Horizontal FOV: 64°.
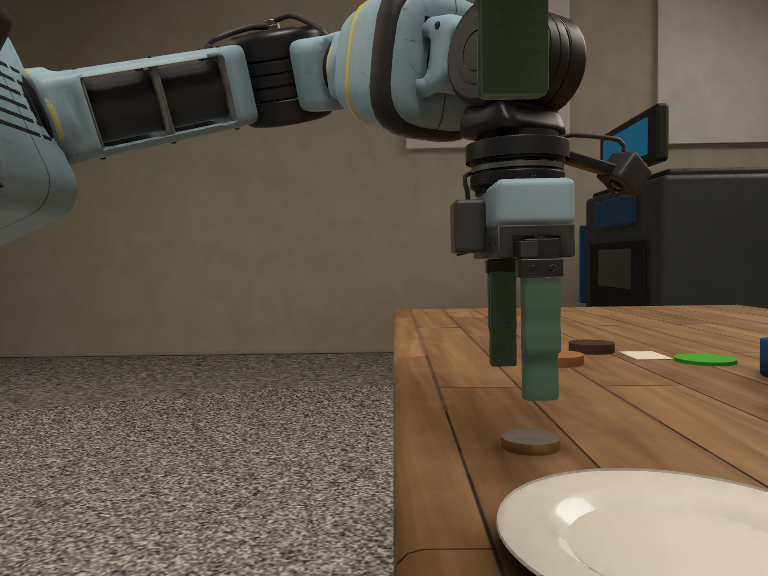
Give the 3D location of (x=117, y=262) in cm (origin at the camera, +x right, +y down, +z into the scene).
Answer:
(-284.6, -27.2, 651.2)

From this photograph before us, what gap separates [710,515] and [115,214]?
693.0cm

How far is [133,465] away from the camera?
3.009 meters

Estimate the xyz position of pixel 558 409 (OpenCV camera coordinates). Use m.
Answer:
(0.164, 0.114, 0.574)

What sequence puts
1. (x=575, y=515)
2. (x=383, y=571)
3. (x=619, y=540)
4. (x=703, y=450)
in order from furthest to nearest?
(x=383, y=571)
(x=703, y=450)
(x=575, y=515)
(x=619, y=540)

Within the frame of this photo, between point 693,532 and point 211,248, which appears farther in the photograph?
point 211,248

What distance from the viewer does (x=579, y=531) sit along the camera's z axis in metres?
0.306

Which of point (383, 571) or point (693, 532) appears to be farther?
point (383, 571)

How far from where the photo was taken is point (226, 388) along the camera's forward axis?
189.69 inches

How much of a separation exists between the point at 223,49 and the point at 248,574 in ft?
5.905

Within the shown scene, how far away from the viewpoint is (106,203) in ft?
21.276

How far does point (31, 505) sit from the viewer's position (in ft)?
8.290

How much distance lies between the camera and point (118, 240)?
6501 millimetres

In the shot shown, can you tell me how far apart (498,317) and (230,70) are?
34.5 centimetres

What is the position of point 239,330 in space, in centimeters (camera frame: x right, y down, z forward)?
(-154.6, 45.5, 652.5)

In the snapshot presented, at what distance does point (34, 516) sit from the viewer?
241.5 centimetres

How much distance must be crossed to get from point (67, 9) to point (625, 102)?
592.1cm

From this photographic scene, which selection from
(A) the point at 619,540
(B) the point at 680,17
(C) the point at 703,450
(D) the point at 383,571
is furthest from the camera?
(B) the point at 680,17

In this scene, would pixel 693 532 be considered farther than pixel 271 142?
No

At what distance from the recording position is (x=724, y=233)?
417.5 cm

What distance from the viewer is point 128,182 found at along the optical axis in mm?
6471

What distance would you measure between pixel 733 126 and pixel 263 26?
6.931 meters

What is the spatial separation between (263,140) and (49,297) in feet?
9.355
